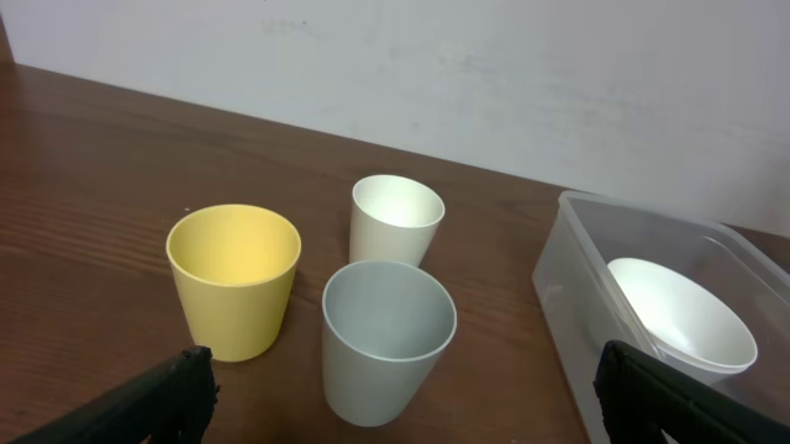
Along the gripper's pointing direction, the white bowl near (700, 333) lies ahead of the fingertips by 0.20 m.
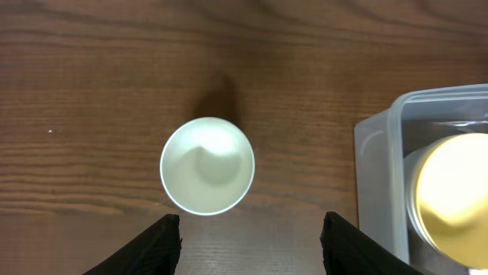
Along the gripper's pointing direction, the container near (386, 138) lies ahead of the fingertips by 0.11 m.
